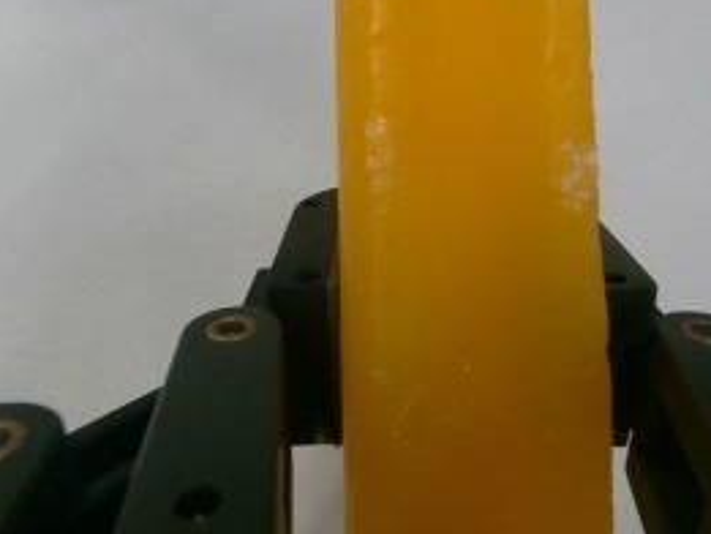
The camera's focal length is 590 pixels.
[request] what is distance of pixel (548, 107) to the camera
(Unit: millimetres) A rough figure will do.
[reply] 75mm
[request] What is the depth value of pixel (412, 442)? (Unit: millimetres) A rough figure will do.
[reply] 75mm
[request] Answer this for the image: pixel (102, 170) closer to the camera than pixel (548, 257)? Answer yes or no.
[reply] No
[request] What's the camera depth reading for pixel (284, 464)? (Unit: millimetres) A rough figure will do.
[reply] 62mm
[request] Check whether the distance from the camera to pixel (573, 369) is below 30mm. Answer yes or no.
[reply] No
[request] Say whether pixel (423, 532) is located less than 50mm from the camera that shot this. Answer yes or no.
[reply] No
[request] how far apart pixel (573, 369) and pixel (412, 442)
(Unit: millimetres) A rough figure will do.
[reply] 23mm
